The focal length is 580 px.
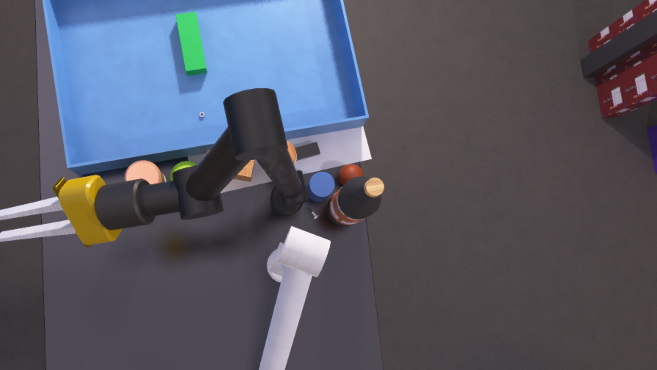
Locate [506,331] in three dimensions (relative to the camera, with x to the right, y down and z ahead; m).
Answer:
(0.665, 0.547, 2.157)

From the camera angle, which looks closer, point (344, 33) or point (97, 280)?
point (97, 280)

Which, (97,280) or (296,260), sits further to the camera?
(97,280)

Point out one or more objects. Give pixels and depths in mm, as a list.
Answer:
- cylinder (320, 186): 1167 mm
- ball (349, 172): 1200 mm
- block (191, 43): 1216 mm

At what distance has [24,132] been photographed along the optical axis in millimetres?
2030

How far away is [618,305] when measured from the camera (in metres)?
2.237

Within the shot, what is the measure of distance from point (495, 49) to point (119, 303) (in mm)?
1800

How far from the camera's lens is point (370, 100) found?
2231 millimetres

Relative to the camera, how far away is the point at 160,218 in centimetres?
118.1

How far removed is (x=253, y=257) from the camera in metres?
1.195

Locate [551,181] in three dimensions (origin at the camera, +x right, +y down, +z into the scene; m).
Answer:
(0.883, -0.013, 2.282)

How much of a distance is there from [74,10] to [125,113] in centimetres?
24.9

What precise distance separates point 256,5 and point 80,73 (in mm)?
401

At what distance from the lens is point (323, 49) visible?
1.286 m

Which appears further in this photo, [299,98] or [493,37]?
[493,37]

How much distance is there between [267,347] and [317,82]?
1.972 ft

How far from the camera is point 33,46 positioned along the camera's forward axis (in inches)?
82.02

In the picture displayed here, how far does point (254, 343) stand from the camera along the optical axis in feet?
3.828
